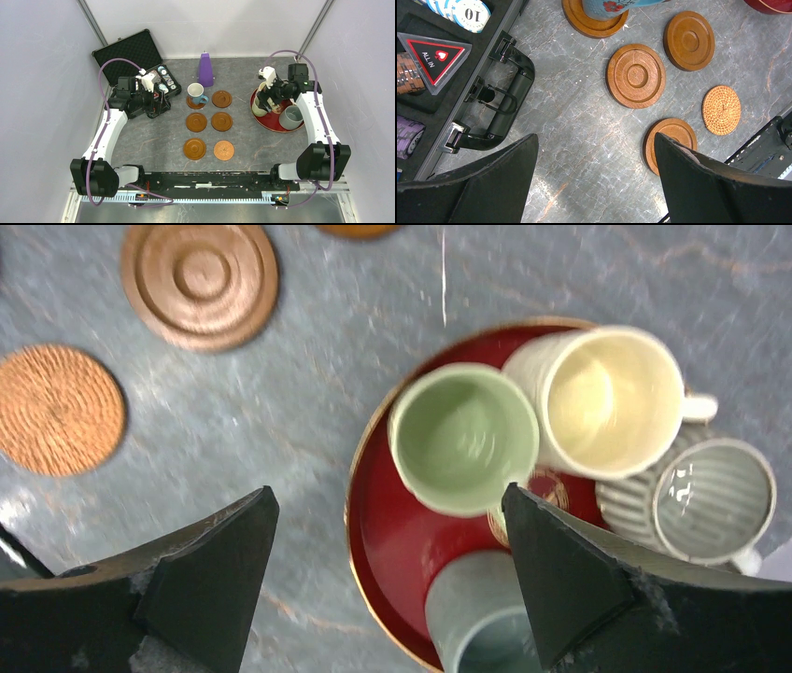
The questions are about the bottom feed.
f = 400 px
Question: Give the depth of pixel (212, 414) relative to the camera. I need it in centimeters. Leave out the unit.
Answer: 31

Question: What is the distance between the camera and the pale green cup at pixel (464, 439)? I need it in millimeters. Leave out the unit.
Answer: 322

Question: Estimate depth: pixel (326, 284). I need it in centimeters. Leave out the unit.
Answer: 31

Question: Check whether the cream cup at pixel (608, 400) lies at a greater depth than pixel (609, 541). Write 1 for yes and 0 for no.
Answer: 1

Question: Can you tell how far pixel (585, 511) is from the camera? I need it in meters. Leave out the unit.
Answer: 0.34

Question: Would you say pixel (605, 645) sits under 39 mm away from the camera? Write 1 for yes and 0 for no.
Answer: 0

